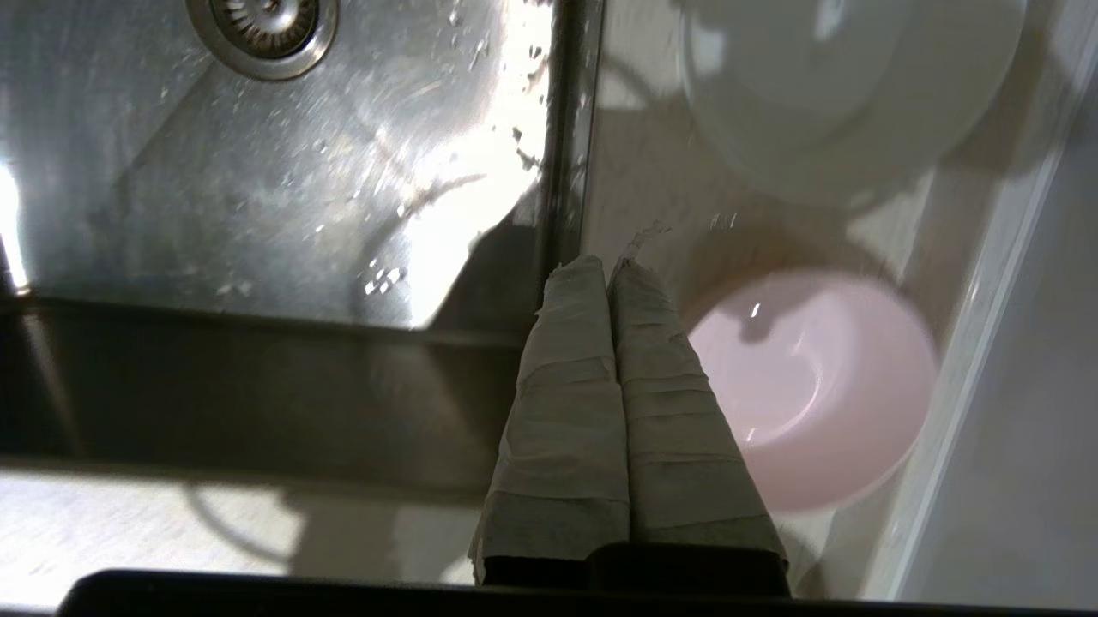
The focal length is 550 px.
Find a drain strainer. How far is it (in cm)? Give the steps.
Pixel: (268, 37)
Edge pixels: (202, 40), (332, 40)
Span in the image = 332 - 202 = 130 px
Physical span ≈ 10.5 cm
Depth = focal length · physical span / span in the image = 550 · 10.5 / 130 = 44.4 cm
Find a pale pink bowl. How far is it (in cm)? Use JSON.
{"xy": [813, 348], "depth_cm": 28.4}
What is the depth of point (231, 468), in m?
0.328
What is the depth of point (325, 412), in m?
0.392
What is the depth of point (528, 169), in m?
0.472
